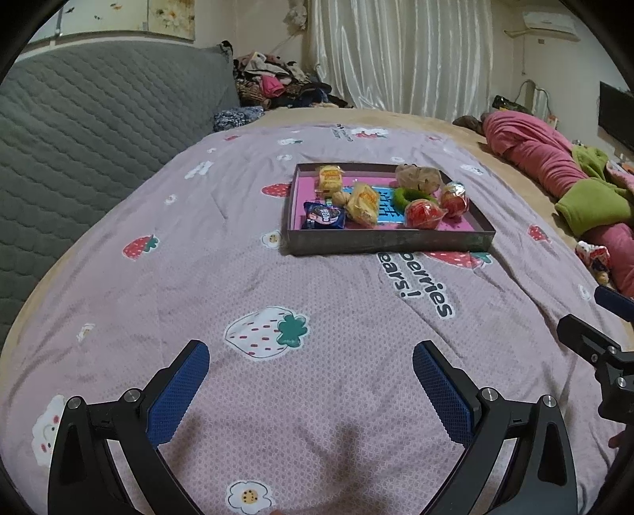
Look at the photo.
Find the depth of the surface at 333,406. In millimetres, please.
Approximately 163 millimetres.
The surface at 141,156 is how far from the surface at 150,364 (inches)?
That's roughly 27.6 inches.
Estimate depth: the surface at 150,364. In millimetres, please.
That's 179 millimetres.
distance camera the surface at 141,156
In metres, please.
Roughly 0.562 metres from the viewpoint.
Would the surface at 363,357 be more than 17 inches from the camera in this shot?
No.
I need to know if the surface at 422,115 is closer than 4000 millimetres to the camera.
Yes.
